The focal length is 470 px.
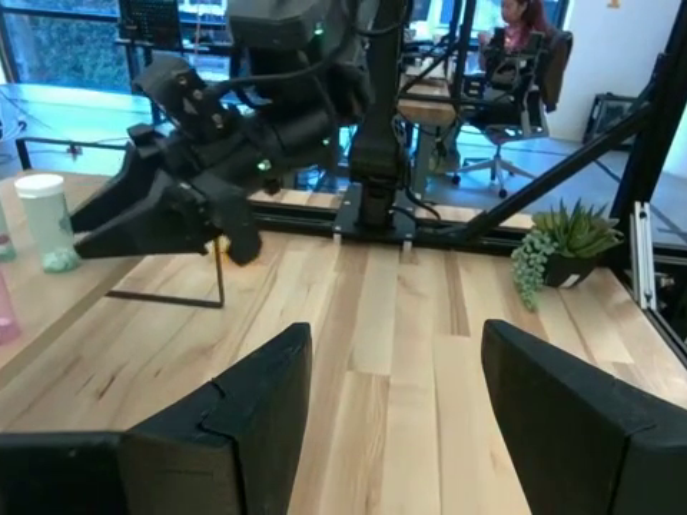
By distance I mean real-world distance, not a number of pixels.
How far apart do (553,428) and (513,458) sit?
0.019m

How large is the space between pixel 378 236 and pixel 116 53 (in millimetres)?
4143

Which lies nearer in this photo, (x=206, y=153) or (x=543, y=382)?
(x=543, y=382)

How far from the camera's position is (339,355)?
0.486 metres

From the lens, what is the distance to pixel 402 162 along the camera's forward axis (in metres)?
0.669

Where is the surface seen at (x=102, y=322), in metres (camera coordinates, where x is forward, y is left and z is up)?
(0.512, 0.265, -0.072)

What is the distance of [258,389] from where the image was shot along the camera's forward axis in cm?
7.1

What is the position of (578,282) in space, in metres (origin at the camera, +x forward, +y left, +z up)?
(0.632, -0.326, -0.035)

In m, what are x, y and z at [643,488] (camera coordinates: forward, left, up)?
(0.054, -0.036, -0.028)

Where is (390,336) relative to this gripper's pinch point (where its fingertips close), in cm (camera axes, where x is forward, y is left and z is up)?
(41.2, -4.0, -6.9)

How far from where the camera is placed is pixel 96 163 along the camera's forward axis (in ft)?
10.846

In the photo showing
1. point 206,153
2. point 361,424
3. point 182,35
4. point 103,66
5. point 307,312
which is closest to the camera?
point 206,153

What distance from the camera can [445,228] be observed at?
745mm

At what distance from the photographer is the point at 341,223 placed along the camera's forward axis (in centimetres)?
72.8

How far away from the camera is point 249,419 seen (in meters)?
0.063

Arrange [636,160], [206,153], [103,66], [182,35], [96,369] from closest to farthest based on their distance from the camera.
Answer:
[206,153]
[96,369]
[636,160]
[182,35]
[103,66]

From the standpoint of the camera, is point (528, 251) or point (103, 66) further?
point (103, 66)

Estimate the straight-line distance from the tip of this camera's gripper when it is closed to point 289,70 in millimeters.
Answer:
264

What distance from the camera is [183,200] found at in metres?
0.295

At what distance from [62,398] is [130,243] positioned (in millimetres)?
203

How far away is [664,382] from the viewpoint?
0.473 metres

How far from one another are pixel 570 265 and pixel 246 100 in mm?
473

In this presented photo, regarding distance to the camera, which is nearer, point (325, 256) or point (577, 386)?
point (577, 386)

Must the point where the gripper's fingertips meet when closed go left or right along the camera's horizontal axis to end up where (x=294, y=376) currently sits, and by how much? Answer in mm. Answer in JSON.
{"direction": "left", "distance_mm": 22}

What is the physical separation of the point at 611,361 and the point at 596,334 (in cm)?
5.1

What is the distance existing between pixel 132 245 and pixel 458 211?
642 mm

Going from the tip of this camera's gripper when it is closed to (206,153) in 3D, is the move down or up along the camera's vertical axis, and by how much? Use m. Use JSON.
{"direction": "up", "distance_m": 0.092}
